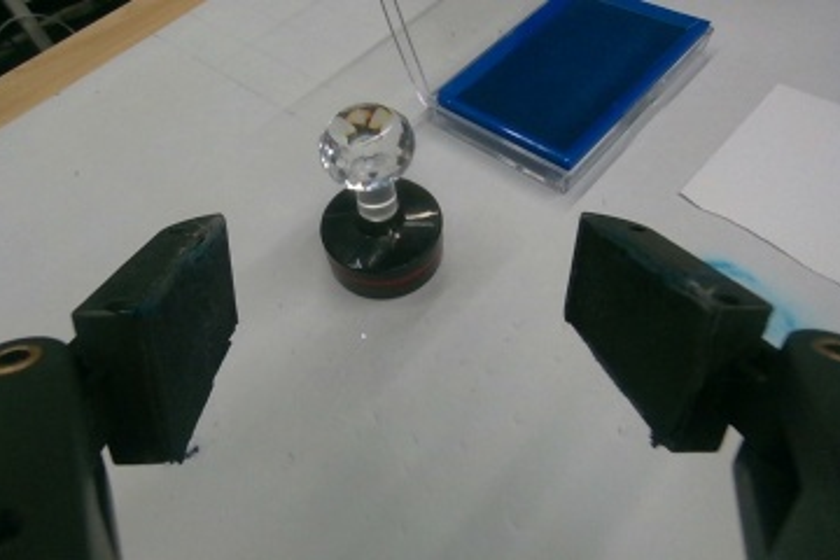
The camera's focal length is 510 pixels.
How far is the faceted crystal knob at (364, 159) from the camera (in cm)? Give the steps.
Actual span ≈ 2.9 cm
Endpoints: (320, 147), (401, 170)
Span in the image = √((401 - 320)² + (170 - 147)²) = 84 px
Depth = focal length × actual span / span in the image = 510 × 2.9 / 84 = 17.6 cm
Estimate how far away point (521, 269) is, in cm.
22.2
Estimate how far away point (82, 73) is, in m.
0.362
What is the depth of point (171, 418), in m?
0.079
